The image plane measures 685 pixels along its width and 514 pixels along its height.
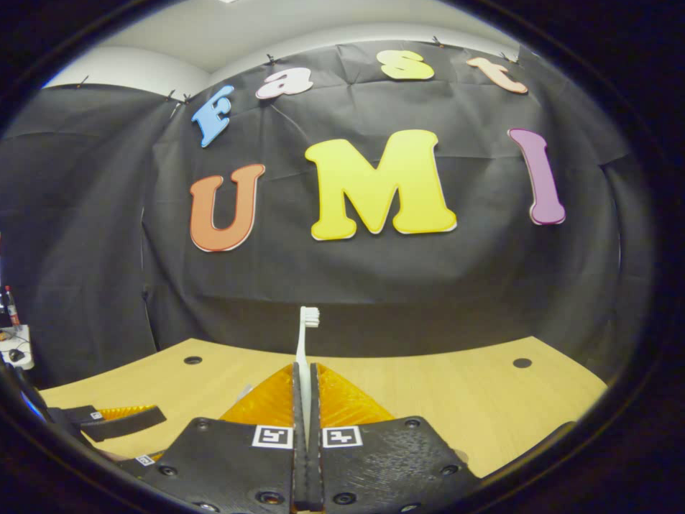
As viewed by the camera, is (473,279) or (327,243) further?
(327,243)

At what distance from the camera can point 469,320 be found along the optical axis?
501mm

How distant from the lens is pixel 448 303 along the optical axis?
50.7 centimetres

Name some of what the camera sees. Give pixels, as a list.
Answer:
- toothbrush (302, 351)

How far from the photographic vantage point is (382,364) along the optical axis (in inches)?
19.96

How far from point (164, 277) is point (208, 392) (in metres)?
0.628

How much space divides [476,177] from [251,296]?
70.7 centimetres

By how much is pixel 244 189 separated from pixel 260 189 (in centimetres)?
6.4

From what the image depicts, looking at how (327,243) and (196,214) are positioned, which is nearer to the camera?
(327,243)

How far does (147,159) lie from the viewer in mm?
716

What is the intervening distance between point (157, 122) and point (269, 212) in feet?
3.261

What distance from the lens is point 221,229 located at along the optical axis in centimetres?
67.2

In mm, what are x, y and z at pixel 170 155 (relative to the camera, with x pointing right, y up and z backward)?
(-761, 546, -734)

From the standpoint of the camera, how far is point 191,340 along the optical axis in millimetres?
608

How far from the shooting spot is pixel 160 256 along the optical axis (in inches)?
27.87

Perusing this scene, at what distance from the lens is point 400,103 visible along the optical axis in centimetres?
53.3

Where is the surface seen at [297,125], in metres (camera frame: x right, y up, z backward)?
(-0.124, 0.477, -0.611)
